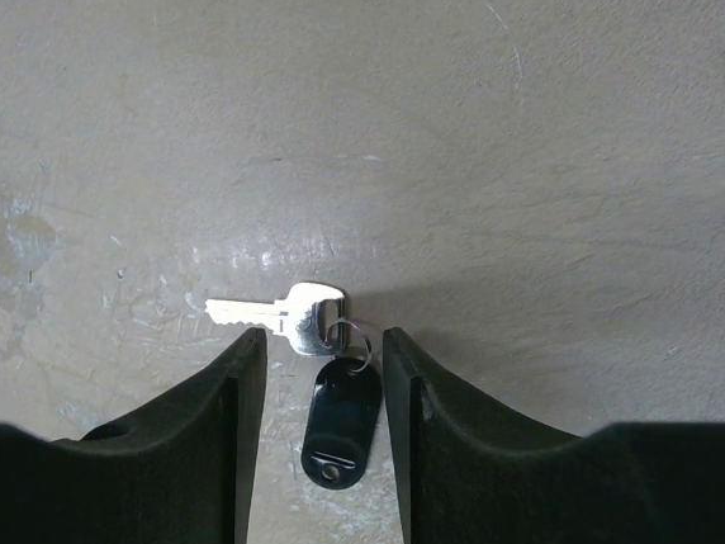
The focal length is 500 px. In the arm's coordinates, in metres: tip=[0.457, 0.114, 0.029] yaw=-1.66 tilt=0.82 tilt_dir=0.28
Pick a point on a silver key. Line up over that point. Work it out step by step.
Silver key: at (295, 317)
Where the gripper would land: (339, 329)
Error right in the image ≈ -0.015 m
Error up in the image ≈ 0.003 m
Image right, in the arm's axes = (cos(yaw), sin(yaw)) = (cos(-1.66), sin(-1.66)) = (-0.089, -0.996)
Image up, in the arm's axes = (-sin(yaw), cos(yaw)) = (0.996, -0.089)
Move = error right · image right + error up · image up = -0.015 · (-0.089, -0.996) + 0.003 · (0.996, -0.089) = (0.004, 0.015) m
Goal = tip + move = (0.457, 0.114) + (0.004, 0.015) = (0.461, 0.129) m
Length of the move = √(0.004² + 0.015²) = 0.016 m
Lined up already (within 0.02 m)? 0.016 < 0.02, so yes
